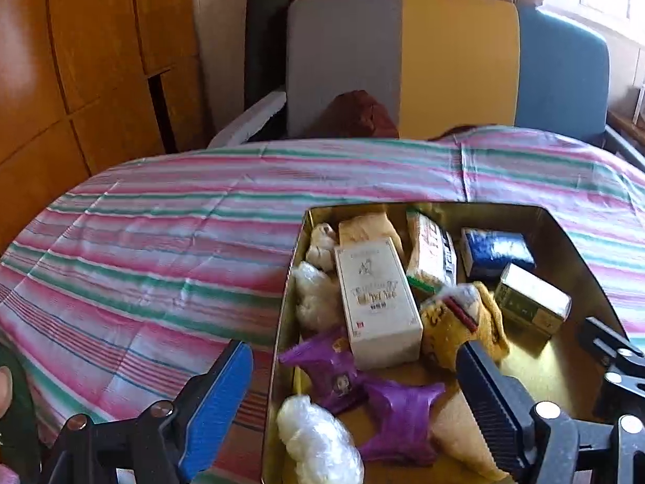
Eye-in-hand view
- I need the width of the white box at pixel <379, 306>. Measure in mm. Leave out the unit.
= 51
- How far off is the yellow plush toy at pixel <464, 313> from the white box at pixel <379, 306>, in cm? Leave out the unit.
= 6.2
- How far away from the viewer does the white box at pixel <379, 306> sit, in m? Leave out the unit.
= 0.232
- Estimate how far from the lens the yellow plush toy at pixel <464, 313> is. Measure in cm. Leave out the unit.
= 21.8
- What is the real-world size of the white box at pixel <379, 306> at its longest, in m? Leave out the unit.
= 0.105
